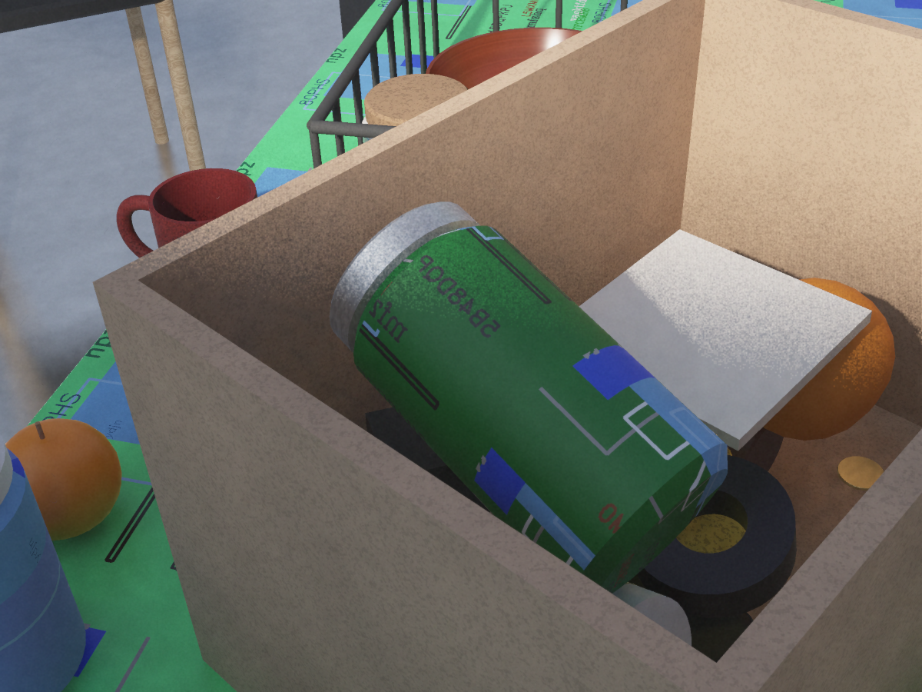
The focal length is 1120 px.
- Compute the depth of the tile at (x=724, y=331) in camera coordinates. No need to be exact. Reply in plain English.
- 0.51 m or so.
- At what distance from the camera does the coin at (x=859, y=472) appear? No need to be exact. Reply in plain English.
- Roughly 0.60 m from the viewpoint.
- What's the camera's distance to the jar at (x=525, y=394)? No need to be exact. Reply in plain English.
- I'd estimate 0.36 m.
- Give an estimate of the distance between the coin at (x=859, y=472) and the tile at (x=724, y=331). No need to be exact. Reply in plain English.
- My estimate is 0.16 m.
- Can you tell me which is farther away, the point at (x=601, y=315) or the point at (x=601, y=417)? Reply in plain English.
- I'd go with the point at (x=601, y=315).
